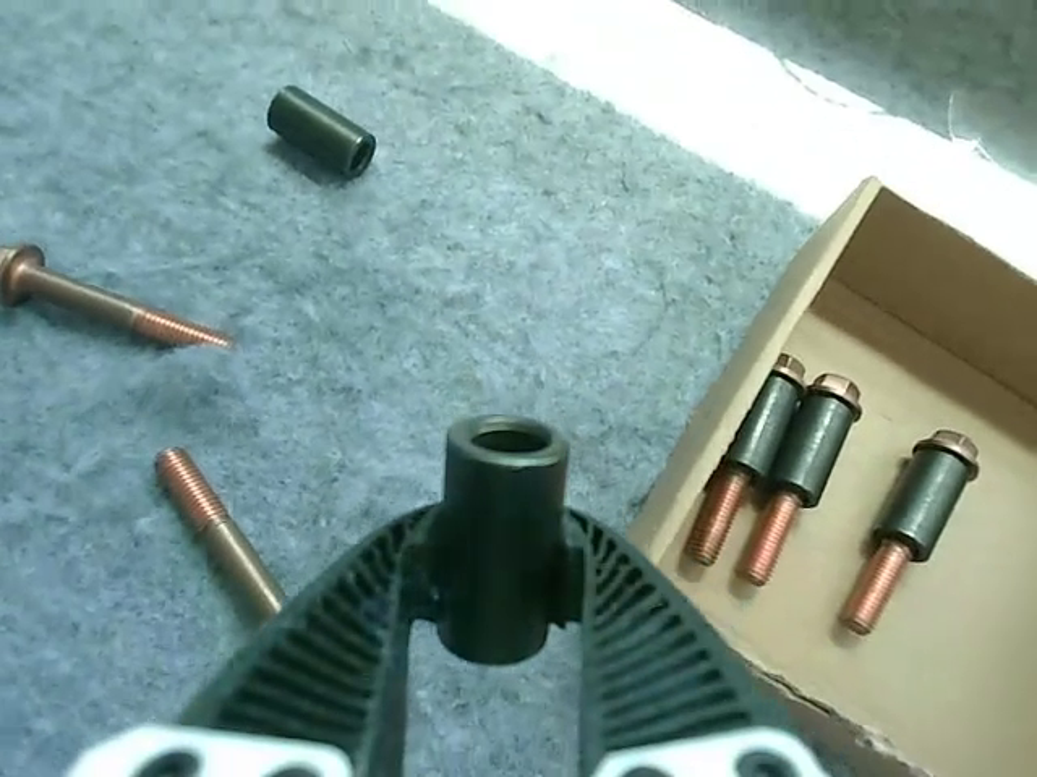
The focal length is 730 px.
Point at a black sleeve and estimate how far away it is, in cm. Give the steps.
Position in the image: (504, 528)
Edges: (495, 664), (499, 415)
Size in the image = √((499 - 495)² + (664 - 415)²) = 249 px
Real size ≈ 3.9 cm
Distance = focal length · real size / size in the image = 730 · 3.9 / 249 = 11.4 cm
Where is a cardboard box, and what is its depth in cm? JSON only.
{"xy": [914, 258], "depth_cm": 25.2}
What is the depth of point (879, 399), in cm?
26.4
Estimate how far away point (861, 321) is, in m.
0.275
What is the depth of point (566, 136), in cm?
28.7
